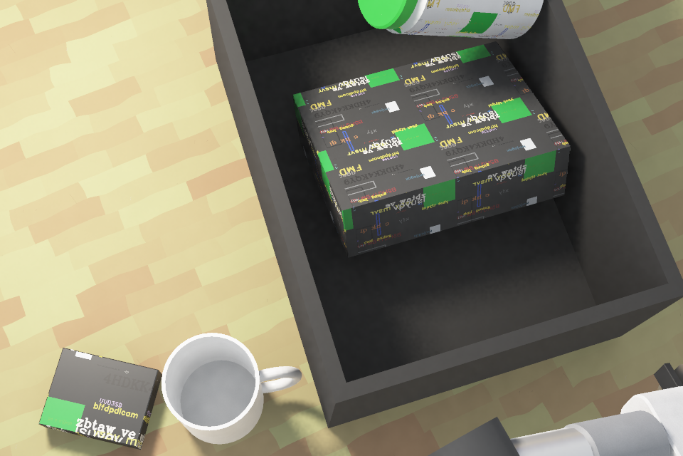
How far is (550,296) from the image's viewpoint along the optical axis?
943 millimetres

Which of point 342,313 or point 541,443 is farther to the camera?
point 342,313

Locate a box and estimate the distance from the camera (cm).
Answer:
[429,147], 86.8 cm

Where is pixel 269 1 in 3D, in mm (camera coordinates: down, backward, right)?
(-215, -909, -69)

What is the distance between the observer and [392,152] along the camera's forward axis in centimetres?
86.8

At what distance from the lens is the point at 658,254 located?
784 millimetres

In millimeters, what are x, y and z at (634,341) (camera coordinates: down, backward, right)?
(111, -935, 287)

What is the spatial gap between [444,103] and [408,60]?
0.128m

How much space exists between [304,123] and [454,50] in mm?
213

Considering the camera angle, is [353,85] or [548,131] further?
[353,85]

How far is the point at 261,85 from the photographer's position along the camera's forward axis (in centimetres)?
99.9

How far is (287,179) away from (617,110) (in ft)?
1.173

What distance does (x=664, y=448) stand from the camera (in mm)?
629

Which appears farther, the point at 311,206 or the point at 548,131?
the point at 311,206

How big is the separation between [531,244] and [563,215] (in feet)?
0.145

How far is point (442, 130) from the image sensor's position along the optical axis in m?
0.882

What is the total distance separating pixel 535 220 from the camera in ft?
3.171

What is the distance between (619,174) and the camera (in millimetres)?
809
